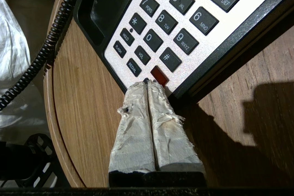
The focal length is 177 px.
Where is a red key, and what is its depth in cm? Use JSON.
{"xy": [159, 75], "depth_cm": 13.0}
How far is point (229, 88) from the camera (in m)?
0.133
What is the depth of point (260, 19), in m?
0.089
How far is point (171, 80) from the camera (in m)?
0.125
